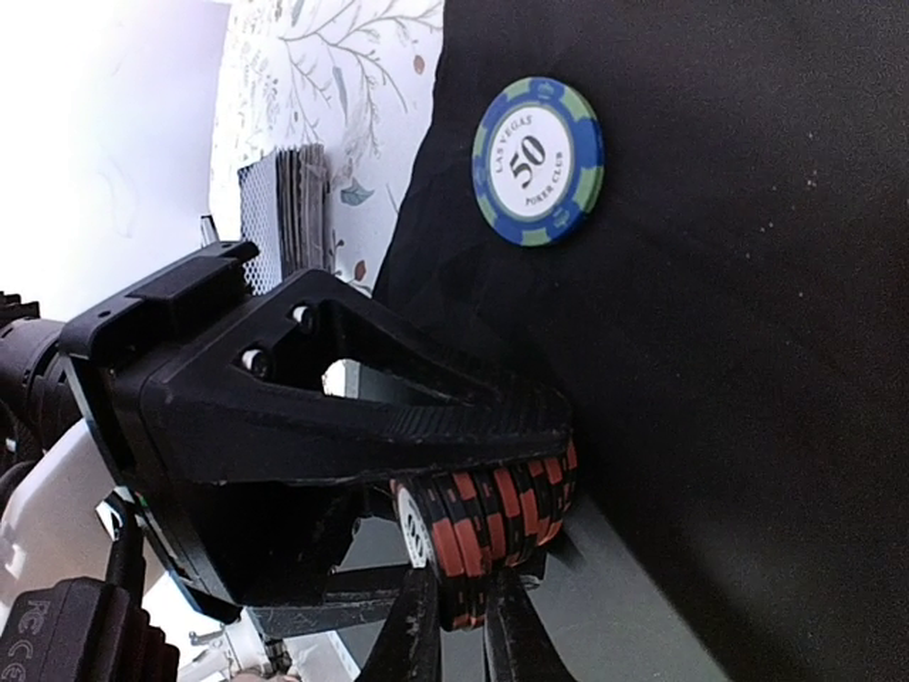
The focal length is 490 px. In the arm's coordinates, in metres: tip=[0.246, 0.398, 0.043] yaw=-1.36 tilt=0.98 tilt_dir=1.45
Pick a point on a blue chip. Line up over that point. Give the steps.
Blue chip: at (537, 142)
Going straight down, the gripper lands at: (567, 534)
Offset right in the picture ≈ -0.009 m
Offset up in the picture ≈ 0.093 m
Picture right, in the arm's axes = (cos(yaw), sin(yaw)) = (cos(-1.36), sin(-1.36)) = (0.209, -0.978)
Picture up, in the arm's axes = (-sin(yaw), cos(yaw)) = (0.978, 0.209)
Move = offset right × picture right + offset up × picture up = -0.009 × (0.209, -0.978) + 0.093 × (0.978, 0.209) = (0.089, 0.028) m
Target = tip + move = (0.246, 0.398) + (0.089, 0.028) = (0.335, 0.426) m
Length of the move = √(0.089² + 0.028²) = 0.093 m
Lined up already (within 0.02 m)? 0.093 ≥ 0.02, so no
